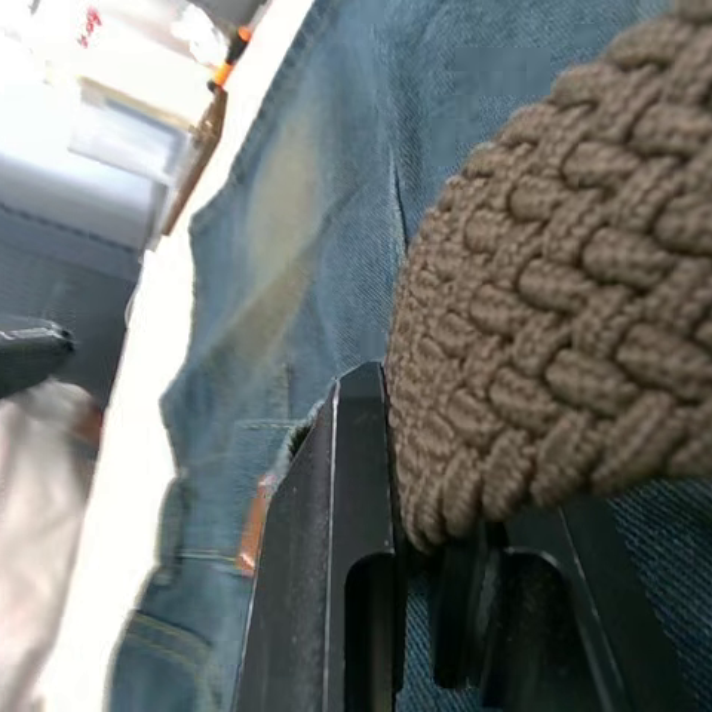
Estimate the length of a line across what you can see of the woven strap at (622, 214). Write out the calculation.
Actual size ≈ 4.5 cm
Edge pixels: (622, 34), (622, 488)
Size in the image = 488 - 34 = 454 px
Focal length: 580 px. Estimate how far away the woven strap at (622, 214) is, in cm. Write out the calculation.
Depth = focal length * actual size / size in the image = 580 * 4.5 / 454 = 5.7 cm
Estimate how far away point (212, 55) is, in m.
0.685
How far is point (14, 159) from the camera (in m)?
0.932
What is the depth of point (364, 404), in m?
0.072
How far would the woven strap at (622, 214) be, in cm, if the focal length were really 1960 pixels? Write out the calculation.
Depth = focal length * actual size / size in the image = 1960 * 4.5 / 454 = 19.4 cm
